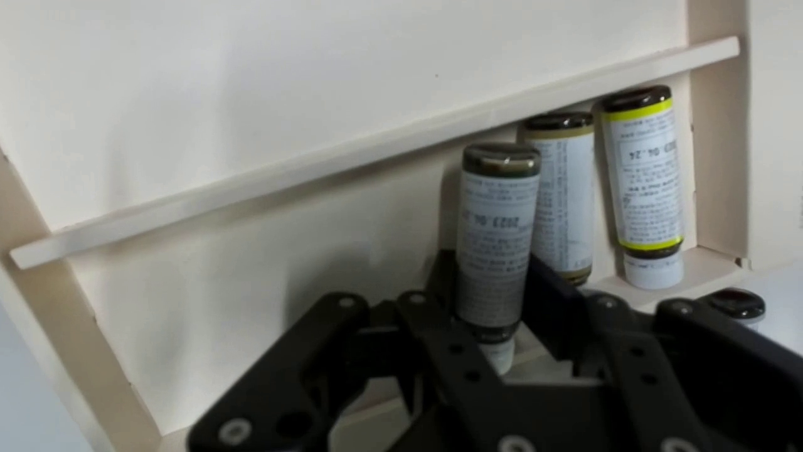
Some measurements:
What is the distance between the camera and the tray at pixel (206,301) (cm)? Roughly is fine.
I'd estimate 17cm.

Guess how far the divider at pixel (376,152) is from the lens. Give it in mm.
Around 144mm.

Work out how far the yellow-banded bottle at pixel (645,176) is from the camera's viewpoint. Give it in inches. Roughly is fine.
7in from the camera.

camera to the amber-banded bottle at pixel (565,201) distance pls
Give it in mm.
Depth: 164mm.

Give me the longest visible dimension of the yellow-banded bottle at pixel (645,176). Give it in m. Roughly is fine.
0.08m end to end.

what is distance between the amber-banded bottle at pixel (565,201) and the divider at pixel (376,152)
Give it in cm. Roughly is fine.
Close to 7cm.

